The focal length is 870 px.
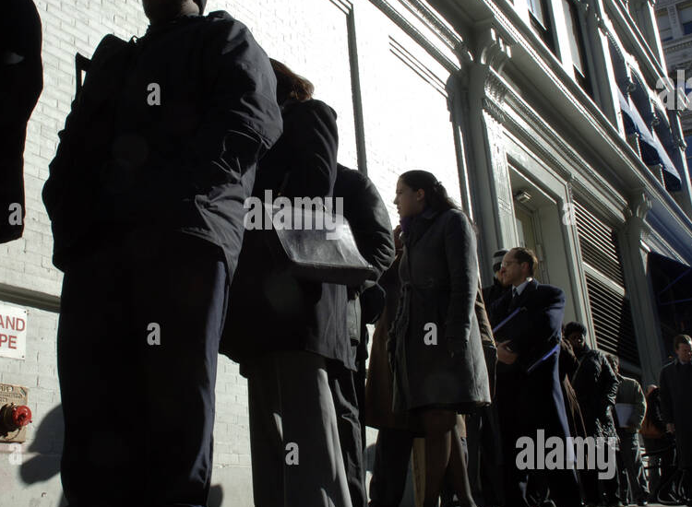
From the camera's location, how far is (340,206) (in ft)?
11.3

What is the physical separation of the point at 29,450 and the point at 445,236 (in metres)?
2.37

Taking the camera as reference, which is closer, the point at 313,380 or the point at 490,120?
the point at 313,380

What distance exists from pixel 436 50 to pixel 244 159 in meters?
9.45

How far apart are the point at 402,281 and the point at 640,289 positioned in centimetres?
1567

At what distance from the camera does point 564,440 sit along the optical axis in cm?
491

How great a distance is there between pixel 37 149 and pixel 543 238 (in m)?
11.2

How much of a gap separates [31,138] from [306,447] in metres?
3.00

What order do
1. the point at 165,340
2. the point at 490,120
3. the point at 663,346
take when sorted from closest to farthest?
1. the point at 165,340
2. the point at 490,120
3. the point at 663,346

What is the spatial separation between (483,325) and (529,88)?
9776mm

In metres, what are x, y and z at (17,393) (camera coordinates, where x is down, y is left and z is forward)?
(0.72, 1.69, 4.37)

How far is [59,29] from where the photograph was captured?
5450 mm

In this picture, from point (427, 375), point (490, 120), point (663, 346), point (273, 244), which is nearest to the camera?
point (273, 244)

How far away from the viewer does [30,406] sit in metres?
4.47

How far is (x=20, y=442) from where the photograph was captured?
4292 millimetres

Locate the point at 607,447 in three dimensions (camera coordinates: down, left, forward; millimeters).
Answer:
(1786, -2396, 8108)

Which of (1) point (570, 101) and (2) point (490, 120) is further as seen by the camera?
(1) point (570, 101)

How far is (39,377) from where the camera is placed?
4.58 metres

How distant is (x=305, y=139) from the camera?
127 inches

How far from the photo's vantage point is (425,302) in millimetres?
4217

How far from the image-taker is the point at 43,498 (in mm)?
4344

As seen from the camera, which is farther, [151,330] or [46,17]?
[46,17]

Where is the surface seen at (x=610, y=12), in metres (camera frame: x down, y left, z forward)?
(-5.81, -6.35, 21.34)
